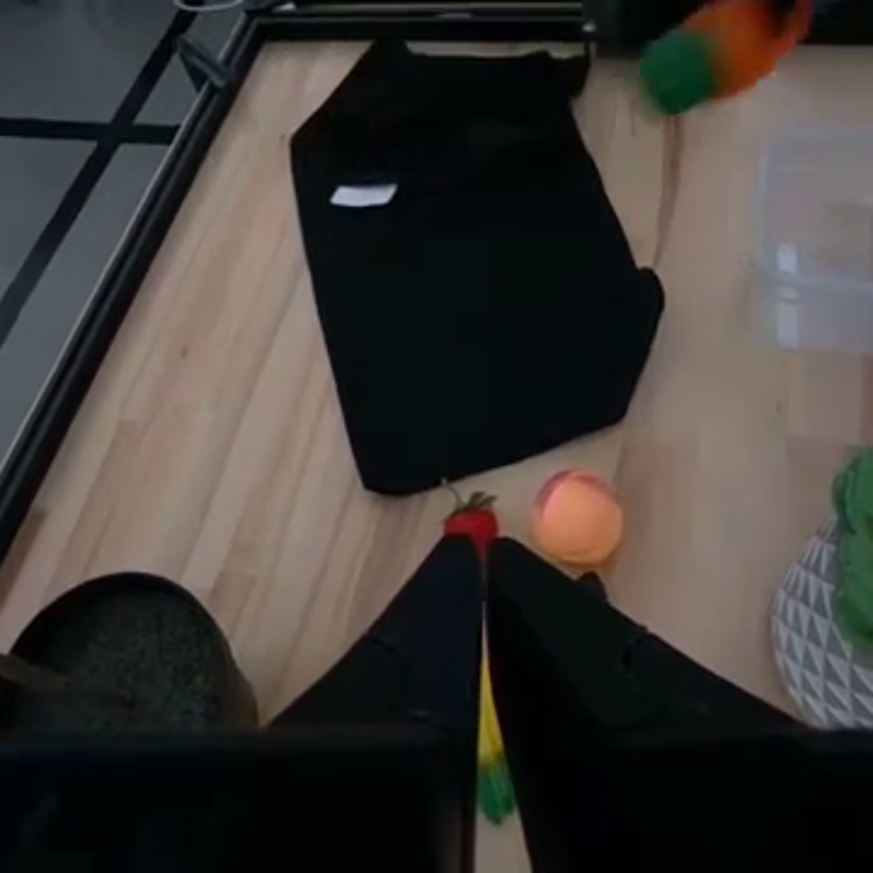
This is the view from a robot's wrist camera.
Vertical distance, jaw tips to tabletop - 34 cm
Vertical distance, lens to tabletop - 45 cm
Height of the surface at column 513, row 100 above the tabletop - 3 cm
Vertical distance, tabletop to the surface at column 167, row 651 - 8 cm
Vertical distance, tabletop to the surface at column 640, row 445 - 0 cm
